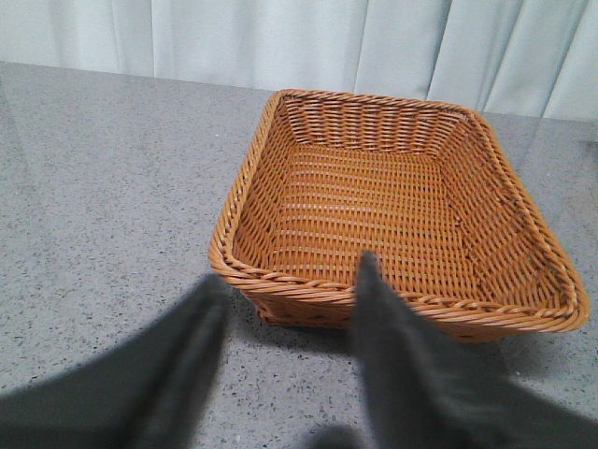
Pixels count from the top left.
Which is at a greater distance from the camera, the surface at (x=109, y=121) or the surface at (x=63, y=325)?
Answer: surface at (x=109, y=121)
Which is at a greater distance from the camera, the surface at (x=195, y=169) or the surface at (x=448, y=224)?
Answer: surface at (x=195, y=169)
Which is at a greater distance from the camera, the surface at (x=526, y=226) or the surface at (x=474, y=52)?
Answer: surface at (x=474, y=52)
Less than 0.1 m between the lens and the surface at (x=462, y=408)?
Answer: Yes
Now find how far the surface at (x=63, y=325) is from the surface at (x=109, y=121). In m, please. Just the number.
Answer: 0.337
